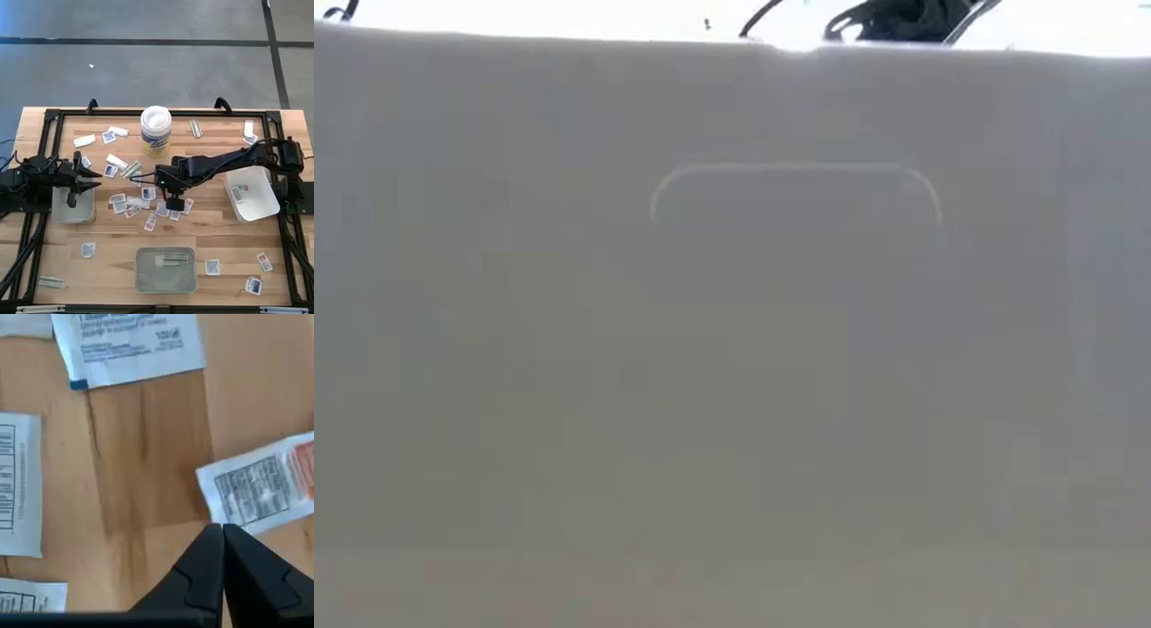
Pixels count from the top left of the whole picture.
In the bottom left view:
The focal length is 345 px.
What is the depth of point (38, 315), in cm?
11.9
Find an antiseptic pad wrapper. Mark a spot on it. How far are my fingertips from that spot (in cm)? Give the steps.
Where the fingertips would meet: pixel (226, 535), depth ≈ 10.9 cm
Antiseptic pad wrapper: pixel (125, 328), depth ≈ 12.3 cm
Ahead = object depth - fingertip depth = 12.3 - 10.9 = 1.4 cm
Right of the fingertips ≈ -3.5 cm
Down from the fingertips ≈ -7.2 cm
Total distance = √(ahead² + right² + down²) = √(1.4² + (-3.5)² + (-7.2)²) = 8.1 cm
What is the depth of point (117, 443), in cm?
12.5
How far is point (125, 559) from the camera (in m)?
0.13
